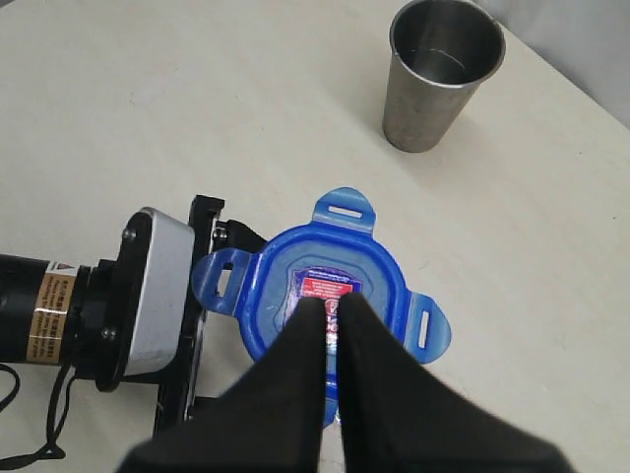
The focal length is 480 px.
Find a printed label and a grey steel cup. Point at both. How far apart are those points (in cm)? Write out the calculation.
Printed label: at (46, 322), depth ≈ 21.4 cm
Grey steel cup: at (447, 43), depth ≈ 41.6 cm
Offset across the image ≈ 30.2 cm
Depth offset = 41.6 - 21.4 = 20.2 cm
Total distance = √(offset across the image² + depth offset²) = √(30.2² + 20.2²) = 36.3 cm
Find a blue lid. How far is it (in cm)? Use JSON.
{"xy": [327, 258], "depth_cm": 24.6}
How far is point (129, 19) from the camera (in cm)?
52.1
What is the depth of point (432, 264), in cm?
43.7
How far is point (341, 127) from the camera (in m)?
0.49
